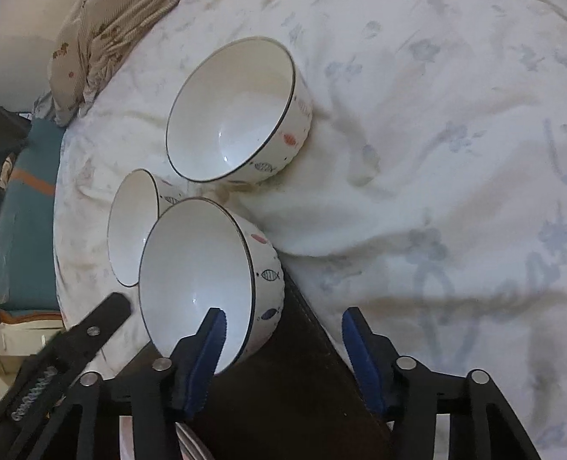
Compute the depth of the spot at pixel (496, 204) in camera coordinates.
=> 10.0cm
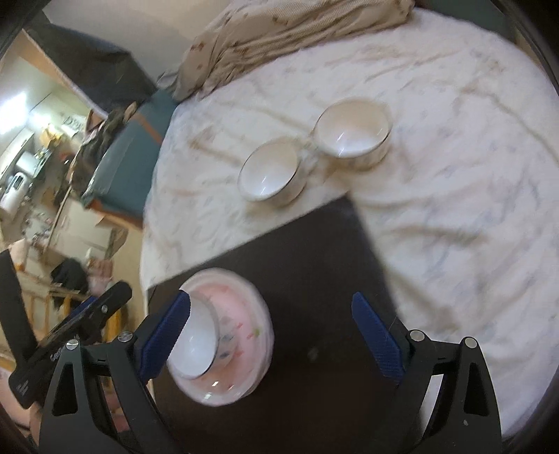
Compute the depth of the spot at pixel (395, 367) in camera coordinates.
=> 5.7cm
